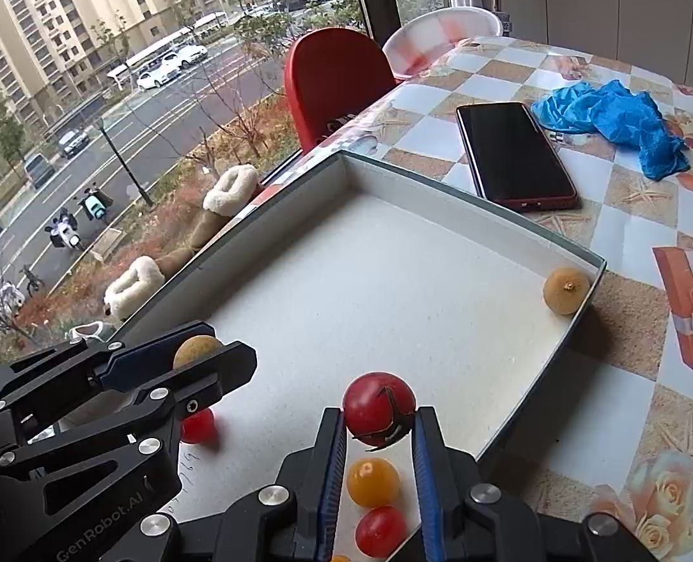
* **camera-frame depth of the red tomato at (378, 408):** 11 centimetres
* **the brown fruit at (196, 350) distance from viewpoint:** 15 centimetres
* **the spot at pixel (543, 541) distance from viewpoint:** 5 centimetres
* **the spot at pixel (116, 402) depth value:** 21 centimetres
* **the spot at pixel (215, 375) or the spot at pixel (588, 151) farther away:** the spot at pixel (588, 151)
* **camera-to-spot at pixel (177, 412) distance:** 12 centimetres
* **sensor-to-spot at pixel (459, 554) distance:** 6 centimetres
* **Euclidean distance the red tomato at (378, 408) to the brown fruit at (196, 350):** 9 centimetres
